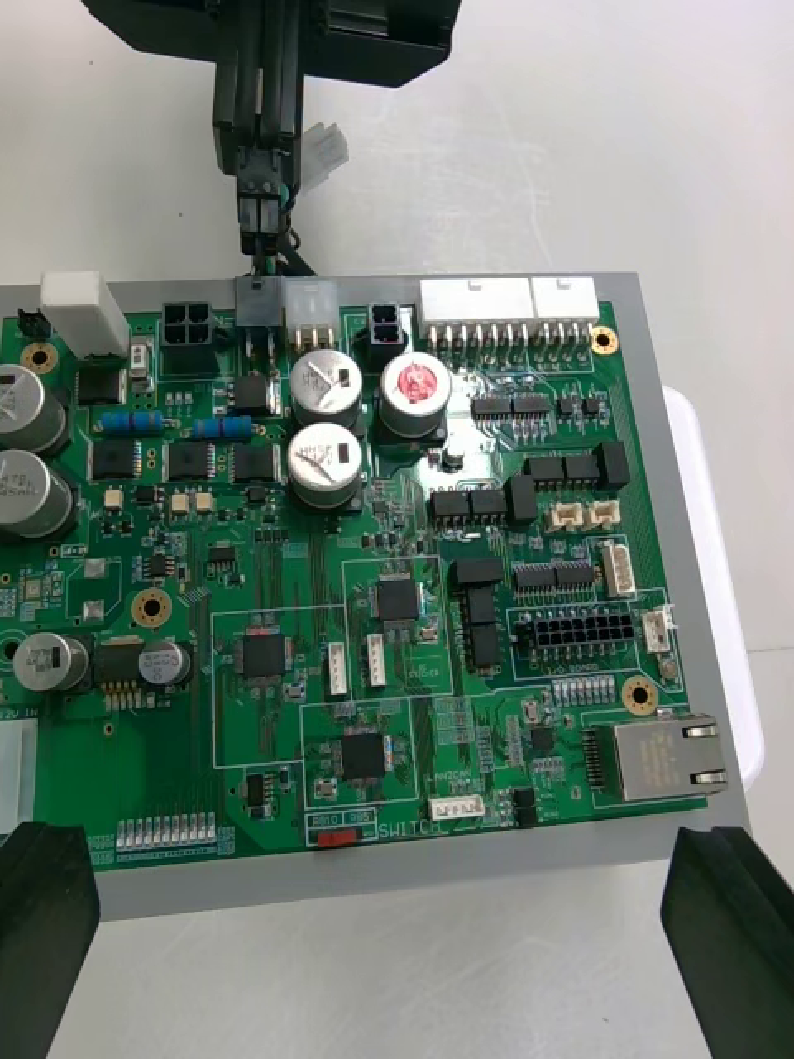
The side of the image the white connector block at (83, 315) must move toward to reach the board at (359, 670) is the right.
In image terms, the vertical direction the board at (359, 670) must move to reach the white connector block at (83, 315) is up.
